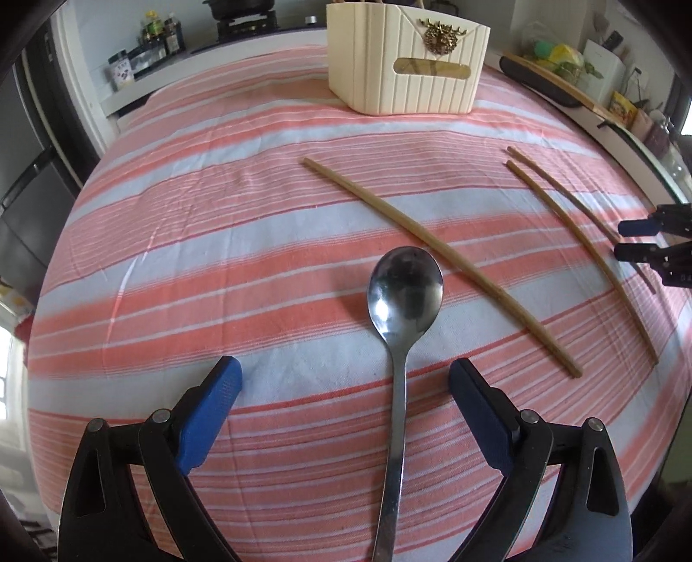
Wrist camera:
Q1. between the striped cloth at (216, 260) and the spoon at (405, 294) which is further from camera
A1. the striped cloth

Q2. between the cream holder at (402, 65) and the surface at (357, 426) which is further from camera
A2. the cream holder at (402, 65)

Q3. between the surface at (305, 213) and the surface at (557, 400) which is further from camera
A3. the surface at (305, 213)

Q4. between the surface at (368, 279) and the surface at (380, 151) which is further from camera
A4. the surface at (380, 151)

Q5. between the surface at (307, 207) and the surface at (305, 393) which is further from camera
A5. the surface at (307, 207)

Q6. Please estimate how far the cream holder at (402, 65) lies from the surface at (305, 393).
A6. about 27.7 cm

